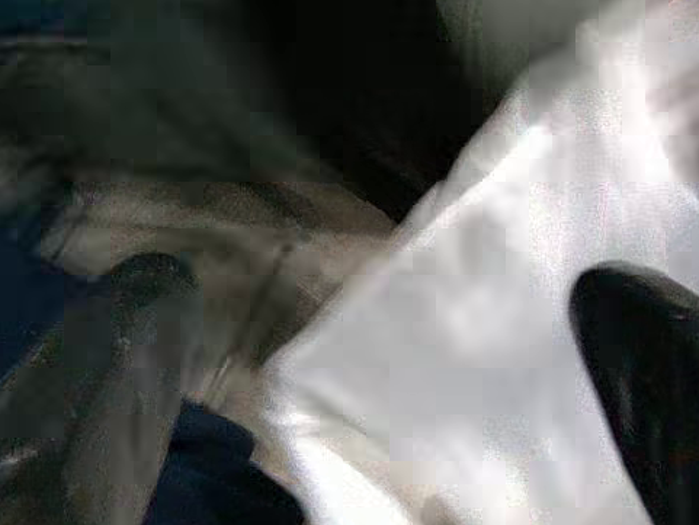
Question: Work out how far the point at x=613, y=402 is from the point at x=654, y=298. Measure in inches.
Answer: 0.8 in

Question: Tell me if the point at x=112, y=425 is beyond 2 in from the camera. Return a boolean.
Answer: True

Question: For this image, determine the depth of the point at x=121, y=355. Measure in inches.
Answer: 2.7 in

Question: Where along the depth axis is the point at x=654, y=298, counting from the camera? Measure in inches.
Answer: 3.2 in

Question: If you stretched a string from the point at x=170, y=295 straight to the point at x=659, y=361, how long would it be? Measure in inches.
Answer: 2.7 in

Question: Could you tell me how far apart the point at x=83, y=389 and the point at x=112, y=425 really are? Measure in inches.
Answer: 0.3 in

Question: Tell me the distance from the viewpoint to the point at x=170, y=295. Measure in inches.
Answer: 3.4 in

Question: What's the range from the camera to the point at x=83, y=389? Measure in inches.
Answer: 2.5 in

